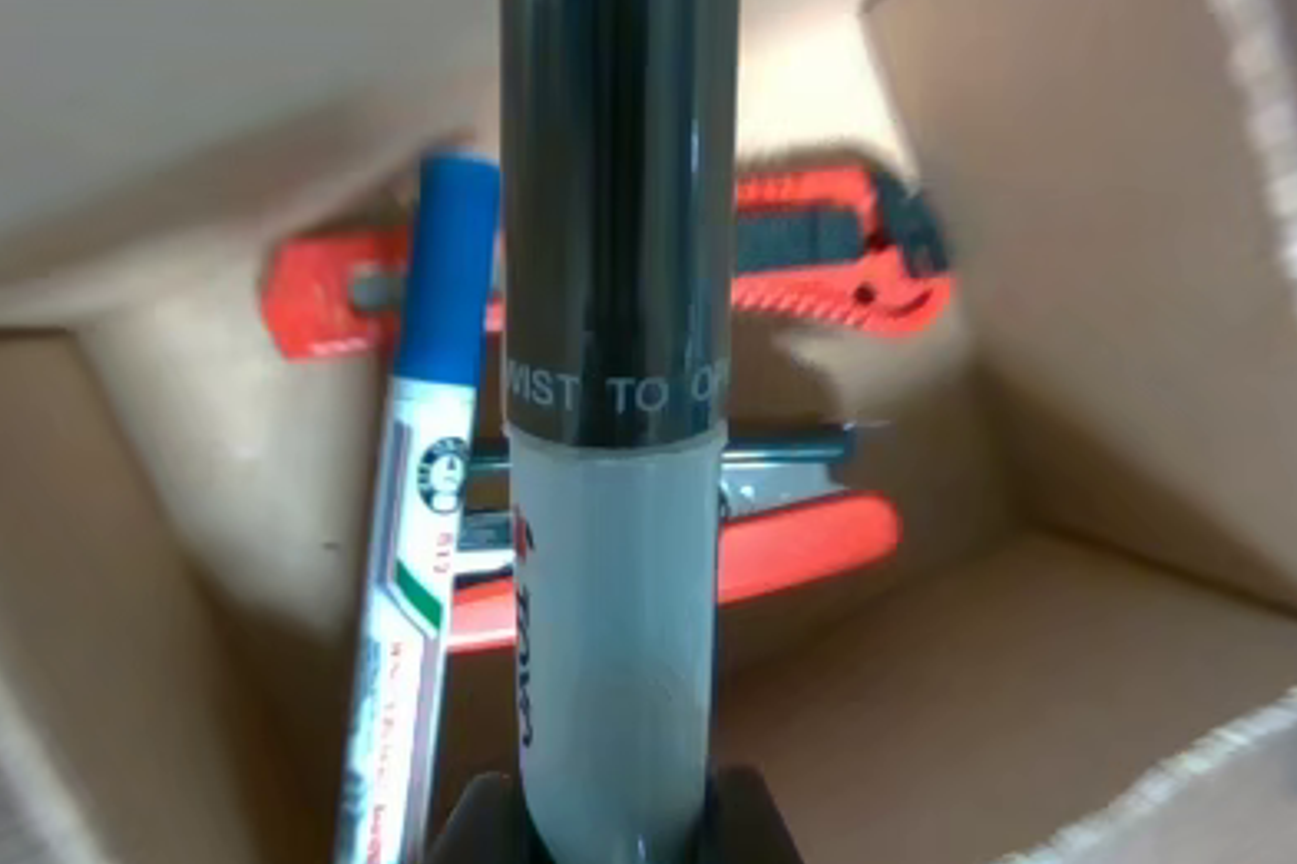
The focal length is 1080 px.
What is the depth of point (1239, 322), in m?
0.17
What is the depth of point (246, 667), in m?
0.23
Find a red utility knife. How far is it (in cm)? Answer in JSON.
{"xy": [838, 249], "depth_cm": 23.4}
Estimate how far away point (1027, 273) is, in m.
0.22
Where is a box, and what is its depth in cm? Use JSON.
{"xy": [1143, 587], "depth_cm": 21.4}
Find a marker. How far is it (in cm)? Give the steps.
Location: (428, 428)
Endpoints: (371, 548), (450, 557)
Apparent size = sqrt((450 - 371)^2 + (557 - 548)^2) = 80 px
True size: about 1.4 cm
Distance from the camera = focal length * true size / apparent size = 1080 * 1.4 / 80 = 18.9 cm
